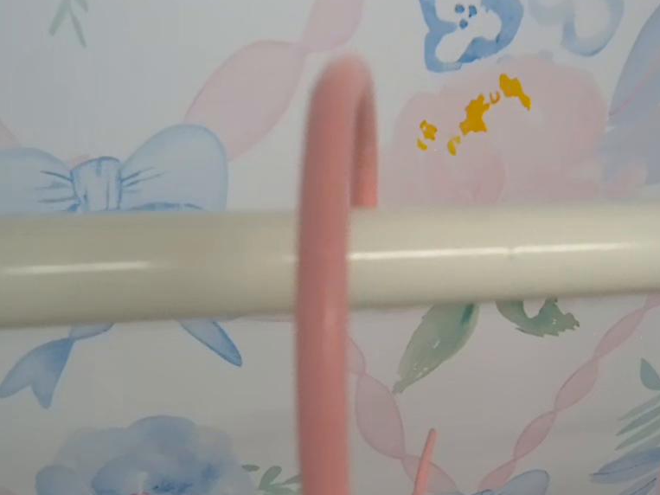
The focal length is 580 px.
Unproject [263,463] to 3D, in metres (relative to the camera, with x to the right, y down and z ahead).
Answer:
(-0.052, 0.160, 0.434)

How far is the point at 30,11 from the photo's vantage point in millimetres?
299

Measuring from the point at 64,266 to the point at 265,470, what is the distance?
40.4cm

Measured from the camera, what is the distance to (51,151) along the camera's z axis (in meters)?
0.322

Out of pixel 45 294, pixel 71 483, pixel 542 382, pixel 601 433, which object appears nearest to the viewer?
pixel 45 294

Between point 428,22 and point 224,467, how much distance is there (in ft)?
1.033

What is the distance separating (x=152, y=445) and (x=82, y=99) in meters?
0.221

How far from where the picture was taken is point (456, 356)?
43.9 cm

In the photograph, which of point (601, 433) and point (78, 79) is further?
point (601, 433)

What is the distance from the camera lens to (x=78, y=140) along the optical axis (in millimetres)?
323

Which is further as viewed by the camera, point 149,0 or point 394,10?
point 394,10

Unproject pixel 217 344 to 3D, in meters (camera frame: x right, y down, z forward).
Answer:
(-0.076, 0.064, 0.387)

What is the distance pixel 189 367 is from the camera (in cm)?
38.7

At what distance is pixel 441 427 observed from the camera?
464 mm

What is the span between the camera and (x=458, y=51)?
1.162 feet

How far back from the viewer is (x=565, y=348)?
0.461 metres

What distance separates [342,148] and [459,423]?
0.443 metres

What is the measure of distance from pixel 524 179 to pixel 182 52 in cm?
22.4

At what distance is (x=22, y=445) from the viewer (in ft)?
1.247

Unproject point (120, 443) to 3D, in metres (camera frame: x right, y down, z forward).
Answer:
(-0.149, 0.132, 0.397)

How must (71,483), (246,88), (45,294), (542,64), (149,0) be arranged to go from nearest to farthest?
(45,294) → (149,0) → (246,88) → (542,64) → (71,483)

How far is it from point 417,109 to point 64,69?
0.629 feet

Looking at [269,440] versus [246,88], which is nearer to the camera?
[246,88]
